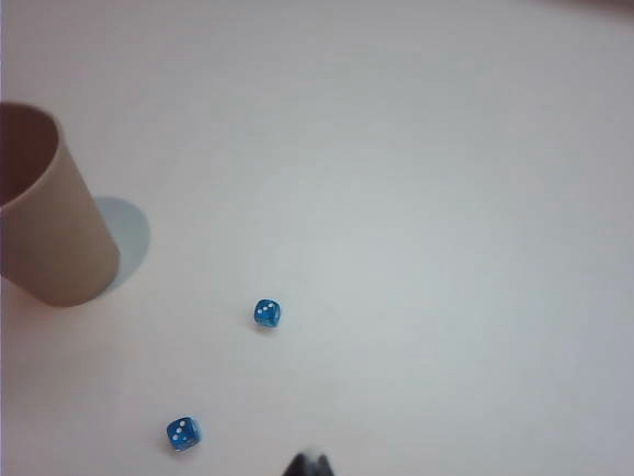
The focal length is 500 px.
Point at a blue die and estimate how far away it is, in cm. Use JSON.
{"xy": [183, 432], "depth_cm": 24.2}
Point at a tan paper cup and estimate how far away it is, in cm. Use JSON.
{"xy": [59, 252], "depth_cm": 25.4}
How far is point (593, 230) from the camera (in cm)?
31.8
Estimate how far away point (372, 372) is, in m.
0.27
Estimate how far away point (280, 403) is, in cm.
26.1
